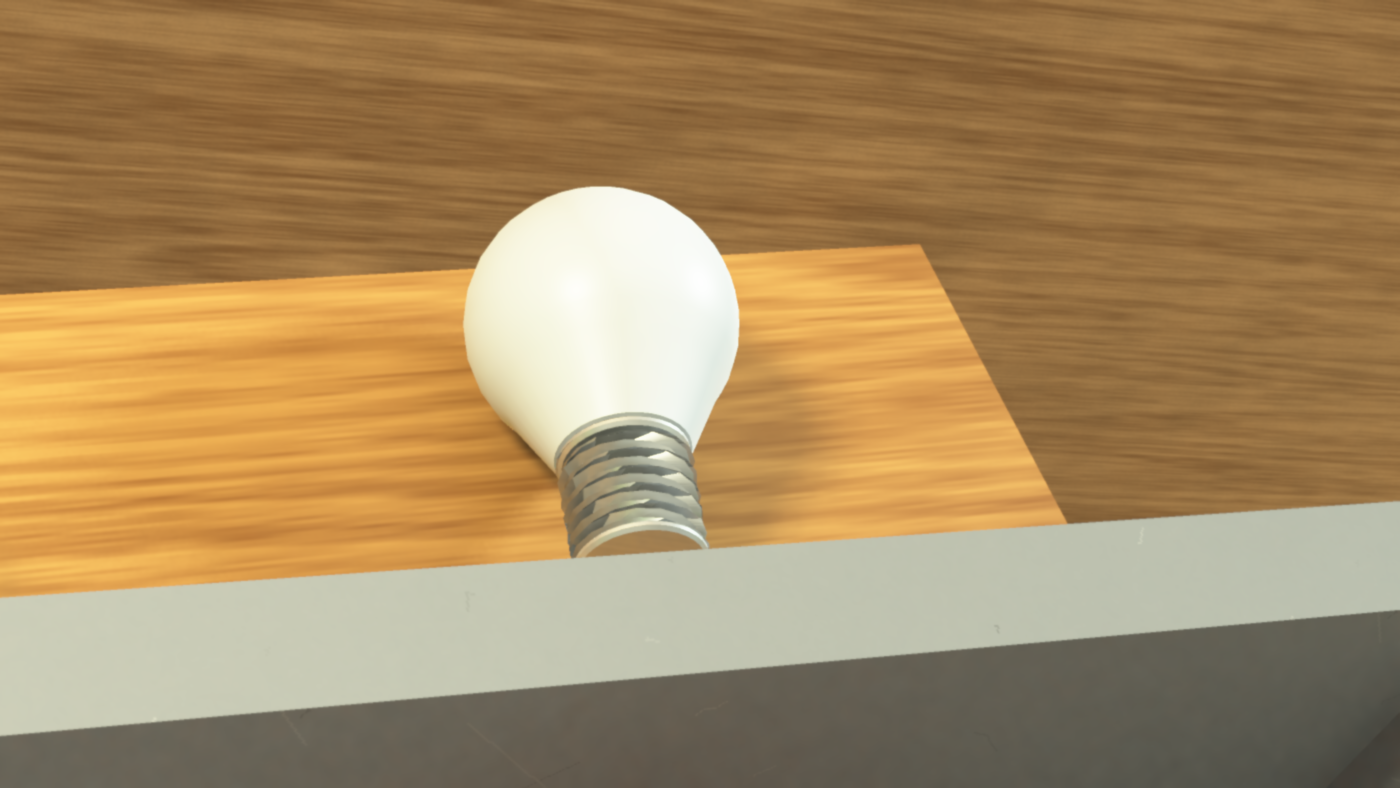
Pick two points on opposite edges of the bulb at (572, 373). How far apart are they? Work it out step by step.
Real size ≈ 3.2 cm
Opposite edges: (476, 380), (732, 362)
Size in the image = √((732 − 476)² + (380 − 362)²) = 257 px
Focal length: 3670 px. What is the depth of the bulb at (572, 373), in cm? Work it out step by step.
Distance = focal length × real size ÷ size in the image = 3670 × 3.2 ÷ 257 = 45.7 cm
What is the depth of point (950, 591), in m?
0.370
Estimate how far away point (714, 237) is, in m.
0.933
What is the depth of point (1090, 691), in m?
0.386
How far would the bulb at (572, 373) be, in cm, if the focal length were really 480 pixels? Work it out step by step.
Distance = focal length × real size ÷ size in the image = 480 × 3.2 ÷ 257 = 6.0 cm
